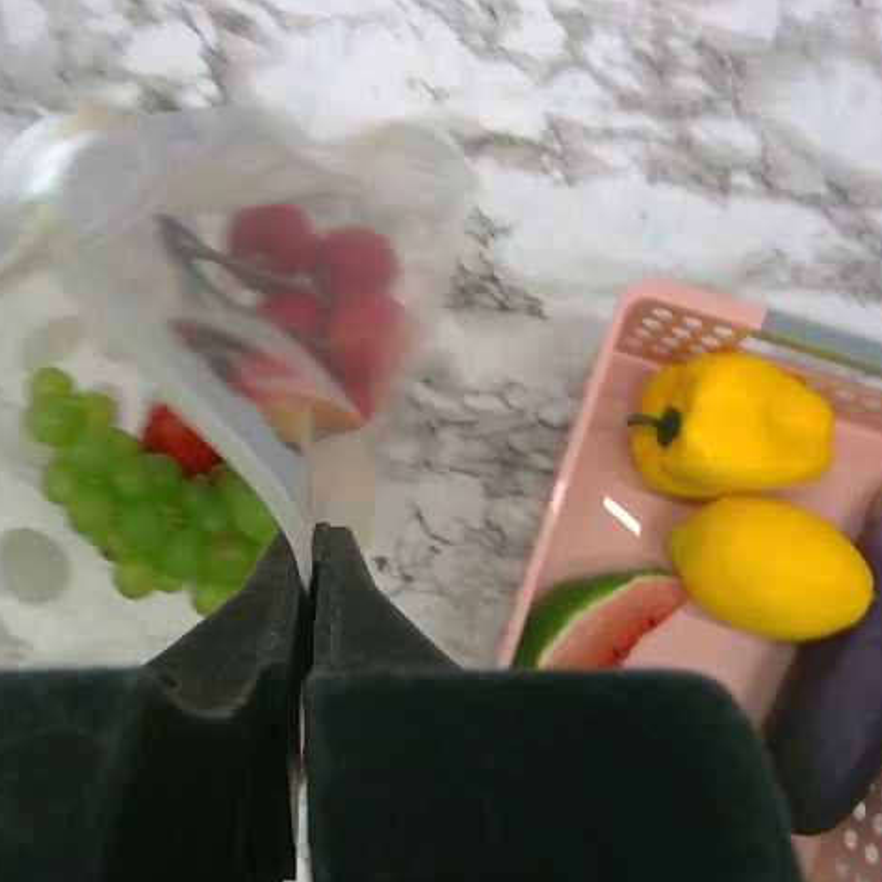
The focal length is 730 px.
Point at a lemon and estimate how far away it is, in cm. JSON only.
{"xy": [767, 567], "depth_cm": 34.1}
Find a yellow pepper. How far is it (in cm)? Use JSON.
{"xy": [726, 424], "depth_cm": 34.0}
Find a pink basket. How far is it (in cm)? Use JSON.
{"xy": [608, 524], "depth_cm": 40.5}
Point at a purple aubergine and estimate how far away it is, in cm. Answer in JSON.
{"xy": [842, 697], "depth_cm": 35.0}
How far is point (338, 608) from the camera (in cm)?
9.7
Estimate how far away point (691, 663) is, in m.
0.396
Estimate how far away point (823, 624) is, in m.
0.342
